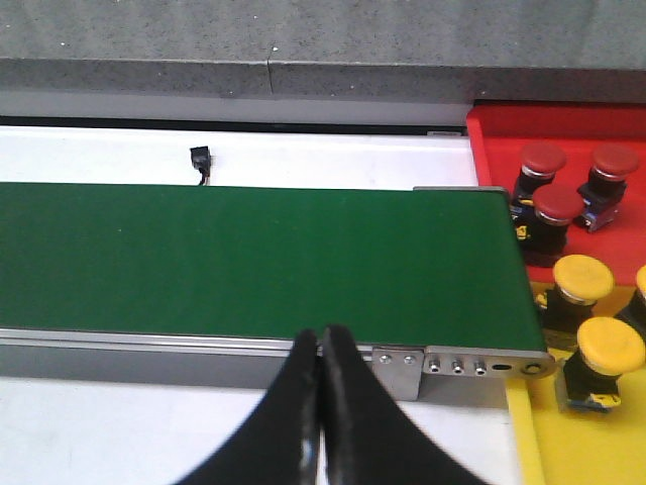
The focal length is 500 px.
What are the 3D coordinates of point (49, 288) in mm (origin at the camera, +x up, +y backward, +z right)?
(-42, -364, -196)

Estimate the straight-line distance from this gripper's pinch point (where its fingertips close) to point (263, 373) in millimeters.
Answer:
255

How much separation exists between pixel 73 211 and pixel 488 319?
1.109ft

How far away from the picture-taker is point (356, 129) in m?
0.608

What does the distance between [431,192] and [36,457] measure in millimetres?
355

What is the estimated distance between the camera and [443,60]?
1.689 ft

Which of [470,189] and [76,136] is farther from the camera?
[76,136]

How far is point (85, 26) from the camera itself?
23.70 inches

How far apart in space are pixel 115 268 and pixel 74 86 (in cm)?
31.1

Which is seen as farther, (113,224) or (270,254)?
(113,224)

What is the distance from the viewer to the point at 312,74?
20.84 inches

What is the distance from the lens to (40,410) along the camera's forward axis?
377mm

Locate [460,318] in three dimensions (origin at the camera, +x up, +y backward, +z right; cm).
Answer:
(-5.8, -33.1, 9.4)

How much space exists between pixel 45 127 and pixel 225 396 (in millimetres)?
459

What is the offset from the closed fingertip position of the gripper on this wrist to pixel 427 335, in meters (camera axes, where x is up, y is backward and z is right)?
(-0.036, -0.207, 0.067)

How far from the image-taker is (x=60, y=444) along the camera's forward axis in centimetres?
35.9

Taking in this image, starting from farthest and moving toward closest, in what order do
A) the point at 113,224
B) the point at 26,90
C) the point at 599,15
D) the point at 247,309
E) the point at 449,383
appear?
the point at 26,90 → the point at 599,15 → the point at 113,224 → the point at 449,383 → the point at 247,309

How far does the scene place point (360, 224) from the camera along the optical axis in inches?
15.51

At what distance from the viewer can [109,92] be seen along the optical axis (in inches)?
23.47

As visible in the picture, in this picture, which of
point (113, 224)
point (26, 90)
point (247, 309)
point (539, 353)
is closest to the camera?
point (539, 353)

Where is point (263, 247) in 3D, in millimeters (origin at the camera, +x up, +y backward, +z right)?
(-12, -382, -43)

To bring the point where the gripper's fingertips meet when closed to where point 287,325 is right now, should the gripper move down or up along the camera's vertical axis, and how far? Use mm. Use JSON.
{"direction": "down", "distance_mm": 32}

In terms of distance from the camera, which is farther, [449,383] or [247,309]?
[449,383]

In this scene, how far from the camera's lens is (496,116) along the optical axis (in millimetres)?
550

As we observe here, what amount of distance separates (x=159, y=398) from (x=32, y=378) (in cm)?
10.8

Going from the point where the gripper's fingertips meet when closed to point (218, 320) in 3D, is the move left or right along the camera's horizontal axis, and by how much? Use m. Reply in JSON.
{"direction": "left", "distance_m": 0.072}
